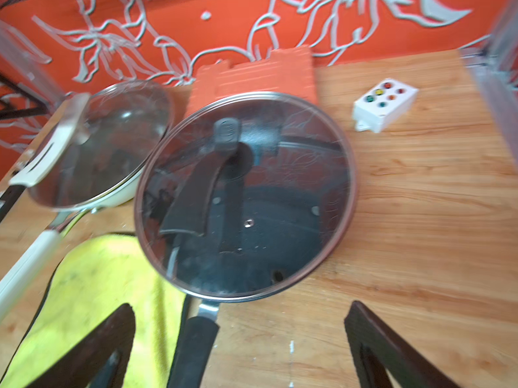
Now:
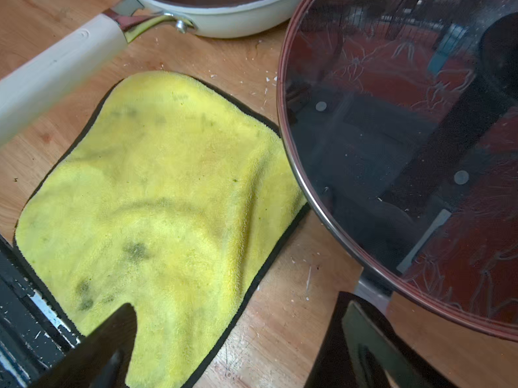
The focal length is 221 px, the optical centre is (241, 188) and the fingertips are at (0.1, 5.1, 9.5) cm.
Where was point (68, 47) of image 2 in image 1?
[23, 261]
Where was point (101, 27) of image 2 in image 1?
[43, 238]
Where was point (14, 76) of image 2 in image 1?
out of view
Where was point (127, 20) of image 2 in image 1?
[61, 225]
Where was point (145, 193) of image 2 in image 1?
[88, 330]
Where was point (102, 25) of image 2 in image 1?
[44, 237]
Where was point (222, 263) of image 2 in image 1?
[147, 352]
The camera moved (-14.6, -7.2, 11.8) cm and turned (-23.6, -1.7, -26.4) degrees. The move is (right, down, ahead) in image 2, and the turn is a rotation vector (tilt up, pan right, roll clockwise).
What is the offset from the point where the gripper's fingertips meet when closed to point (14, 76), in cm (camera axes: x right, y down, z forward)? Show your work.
In image 1: out of view, so can't triangulate
Depth by eye ≈ 17.0 cm
Right of the camera ≈ -17.6 cm
Down from the camera ≈ -8.1 cm
Offset = (right, down, depth) - fingertips = (-17.6, -8.1, 17.0) - (0.1, 5.1, 9.5) = (-17.7, -13.2, 7.5) cm
Between the fingers? no
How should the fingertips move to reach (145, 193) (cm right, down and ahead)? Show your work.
In image 1: (88, 330)
Lens distortion: small
With the camera's turn undone = (88, 330) rotated by (23.6, 1.7, 26.4) degrees = (89, 157)
Parallax in x = 89 - 145 = -56 px
Pixels from centre = 89 - 241 = -152 px
Depth = (focal length × move right - pixels from centre × move ahead) / parallax = (221 × (-14.6) - (-152) × 11.8) / (-56) = (-3226.6 - (-1793.6)) / (-56) = -1433 / (-56) = 25.6 cm
Right of the camera = (x - centre x) × depth / focal length = (145 - 241) × 25.6 / 221 = -11.1 cm
Down from the camera = (y - centre y) × depth / focal length = (193 - 188) × 25.6 / 221 = 0.6 cm
Offset = (right, down, depth) - fingertips = (-11.1, 0.6, 25.6) - (0.1, 5.1, 9.5) = (-11.2, -4.5, 16.1) cm
Between the fingers? no
